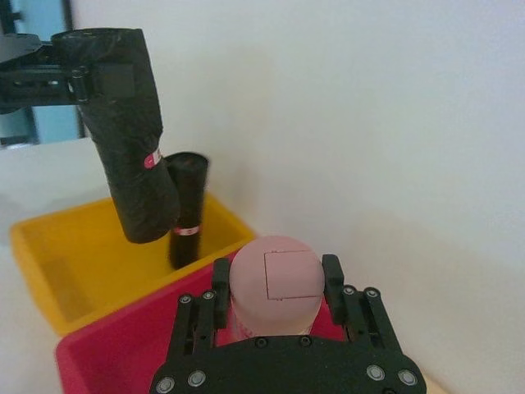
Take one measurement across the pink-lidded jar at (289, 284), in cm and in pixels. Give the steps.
True size ≈ 4.6 cm
Edge pixels: (231, 289), (323, 282)
Size in pixels = √((323 - 231)² + (289 - 282)²) = 92 px
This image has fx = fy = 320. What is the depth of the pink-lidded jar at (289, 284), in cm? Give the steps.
Depth = focal length × true size / size in pixels = 320 × 4.6 / 92 = 16.0 cm
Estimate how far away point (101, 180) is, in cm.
57.0
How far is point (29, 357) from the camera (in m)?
0.329
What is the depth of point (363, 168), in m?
0.303
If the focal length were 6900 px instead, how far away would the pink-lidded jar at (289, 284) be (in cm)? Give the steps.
Depth = focal length × true size / size in pixels = 6900 × 4.6 / 92 = 345.0 cm
